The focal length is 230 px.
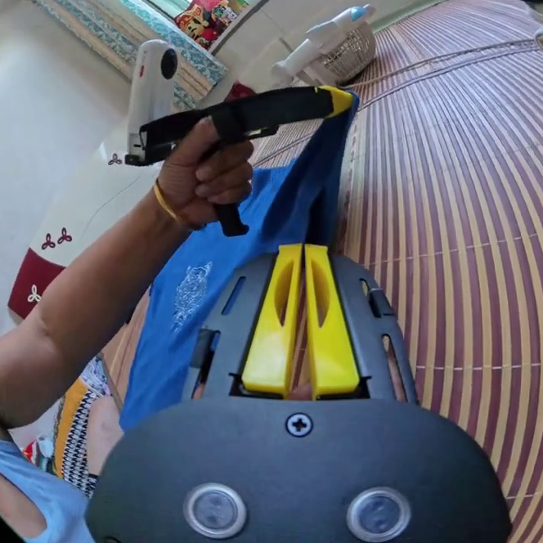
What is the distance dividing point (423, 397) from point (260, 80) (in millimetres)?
2729

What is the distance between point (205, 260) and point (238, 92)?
7.792 feet

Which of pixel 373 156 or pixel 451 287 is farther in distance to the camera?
pixel 373 156

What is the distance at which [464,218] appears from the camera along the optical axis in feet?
0.656

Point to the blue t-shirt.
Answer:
(233,258)

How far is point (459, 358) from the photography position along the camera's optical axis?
0.521 feet

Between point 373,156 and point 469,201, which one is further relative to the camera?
point 373,156

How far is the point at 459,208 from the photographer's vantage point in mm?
208

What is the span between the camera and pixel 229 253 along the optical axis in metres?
0.599

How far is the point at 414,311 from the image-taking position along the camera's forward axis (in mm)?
213

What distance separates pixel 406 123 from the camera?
1.083 feet

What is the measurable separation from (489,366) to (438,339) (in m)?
0.058

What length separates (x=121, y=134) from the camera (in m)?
1.965

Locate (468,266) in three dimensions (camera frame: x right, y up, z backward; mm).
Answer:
(202, 1, -181)

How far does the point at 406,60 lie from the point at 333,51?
0.907 feet

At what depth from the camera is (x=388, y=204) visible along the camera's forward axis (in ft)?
0.970

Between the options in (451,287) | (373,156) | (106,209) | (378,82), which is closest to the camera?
(451,287)

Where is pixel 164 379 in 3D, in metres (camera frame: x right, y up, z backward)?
(-0.312, -0.311, -0.597)
